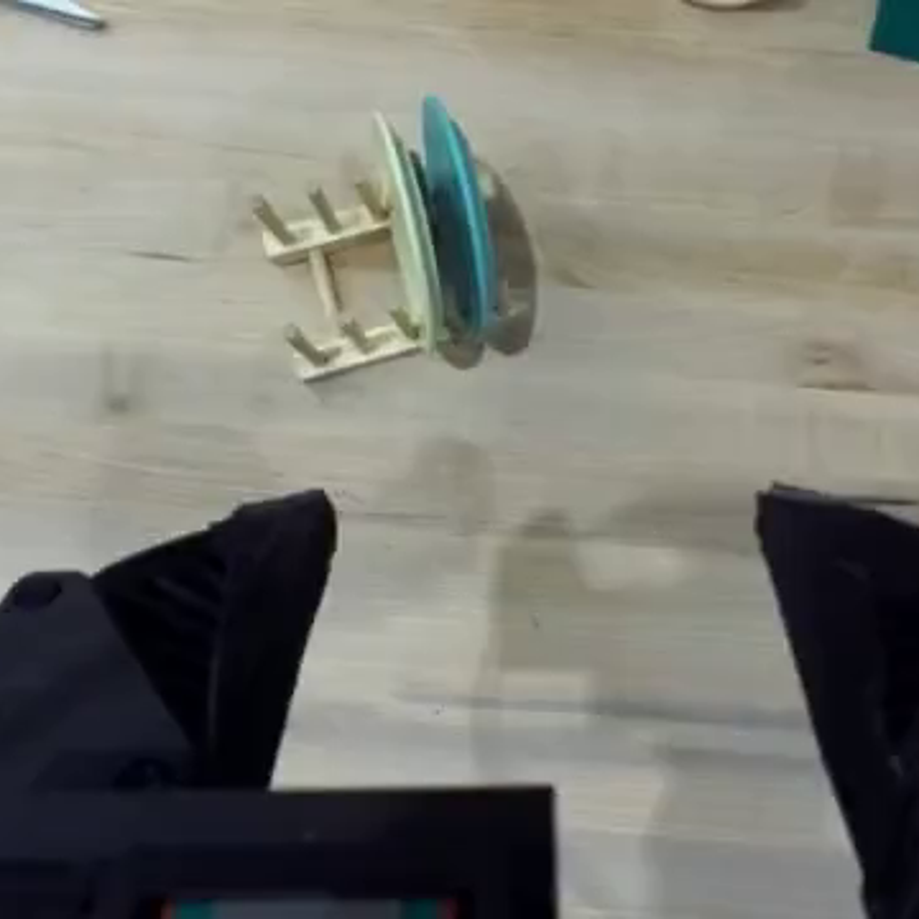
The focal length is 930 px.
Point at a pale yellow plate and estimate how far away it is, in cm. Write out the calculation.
Pixel: (412, 231)
Opposite edges: (390, 126), (434, 349)
Size in pixels = √((434 − 390)² + (349 − 126)²) = 227 px
Actual size ≈ 9.9 cm
Distance from the camera = focal length × actual size ÷ size in pixels = 930 × 9.9 ÷ 227 = 40.6 cm
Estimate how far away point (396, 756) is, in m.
0.480
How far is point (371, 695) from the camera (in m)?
0.484
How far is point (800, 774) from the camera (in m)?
0.477
